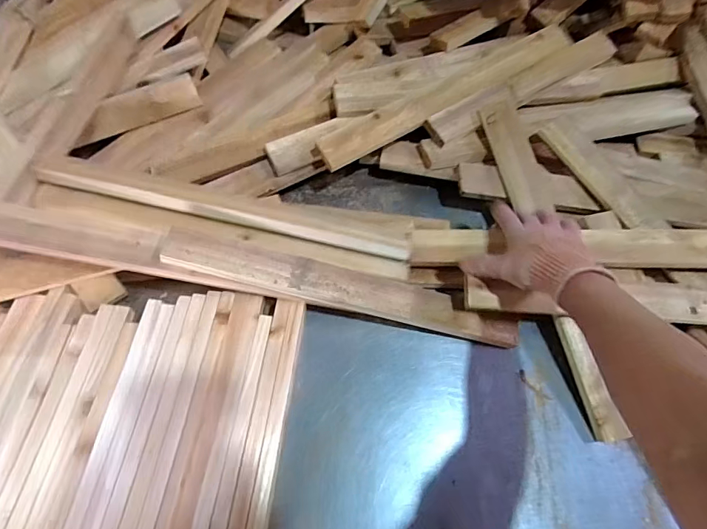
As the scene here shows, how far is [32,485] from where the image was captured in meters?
0.447

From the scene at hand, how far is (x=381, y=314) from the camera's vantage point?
551 mm

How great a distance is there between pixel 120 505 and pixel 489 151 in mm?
683

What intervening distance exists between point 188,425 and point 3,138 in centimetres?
49.0

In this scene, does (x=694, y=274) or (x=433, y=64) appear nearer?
(x=694, y=274)

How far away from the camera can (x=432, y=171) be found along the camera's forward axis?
678mm

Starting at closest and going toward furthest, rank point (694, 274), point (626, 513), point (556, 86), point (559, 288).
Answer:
point (559, 288)
point (626, 513)
point (694, 274)
point (556, 86)

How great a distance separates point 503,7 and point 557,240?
1.811ft

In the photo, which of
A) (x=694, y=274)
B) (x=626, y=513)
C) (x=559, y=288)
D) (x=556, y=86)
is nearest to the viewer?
(x=559, y=288)

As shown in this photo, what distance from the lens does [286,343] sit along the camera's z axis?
1.756 ft

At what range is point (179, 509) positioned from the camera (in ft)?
1.461

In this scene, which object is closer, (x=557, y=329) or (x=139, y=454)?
(x=139, y=454)

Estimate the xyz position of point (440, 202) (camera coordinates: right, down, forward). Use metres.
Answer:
(0.150, -0.107, 0.718)

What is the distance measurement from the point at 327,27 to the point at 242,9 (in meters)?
0.188

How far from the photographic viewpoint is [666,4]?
784 millimetres

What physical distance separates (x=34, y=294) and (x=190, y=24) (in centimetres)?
55.9

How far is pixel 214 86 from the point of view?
722 millimetres

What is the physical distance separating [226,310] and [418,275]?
27.6 cm

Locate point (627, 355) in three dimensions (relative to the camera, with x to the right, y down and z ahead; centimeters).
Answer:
(23.1, 7.6, 35.1)

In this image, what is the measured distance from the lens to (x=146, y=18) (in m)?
0.706

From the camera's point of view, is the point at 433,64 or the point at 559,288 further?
the point at 433,64

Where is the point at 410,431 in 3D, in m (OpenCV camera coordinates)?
(0.075, 0.217, 0.541)

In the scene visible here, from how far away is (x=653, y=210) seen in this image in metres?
0.624
